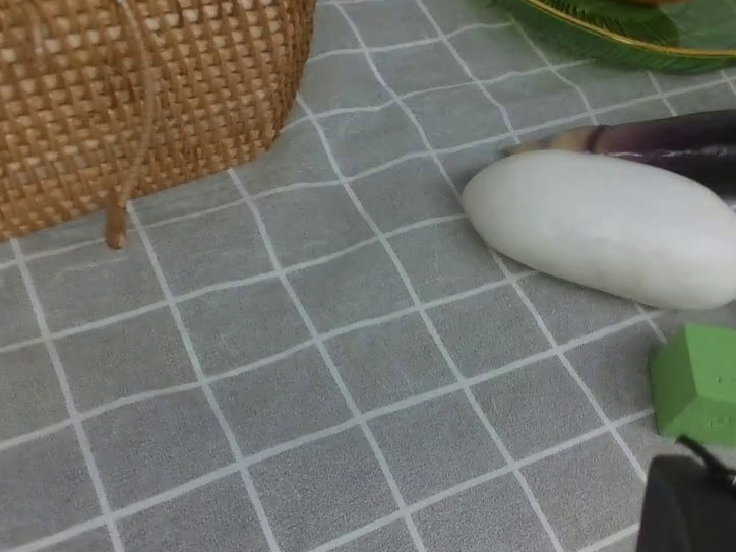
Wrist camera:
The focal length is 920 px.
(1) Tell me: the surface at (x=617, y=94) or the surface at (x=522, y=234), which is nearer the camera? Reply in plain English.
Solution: Of the surface at (x=522, y=234) and the surface at (x=617, y=94), the one nearer the lens is the surface at (x=522, y=234).
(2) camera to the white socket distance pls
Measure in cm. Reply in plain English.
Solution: There isn't a white socket in this view.
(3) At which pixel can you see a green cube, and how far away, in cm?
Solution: (x=715, y=385), 35cm
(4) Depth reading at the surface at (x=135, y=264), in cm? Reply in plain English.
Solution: The camera sees the surface at (x=135, y=264) at a depth of 38cm.
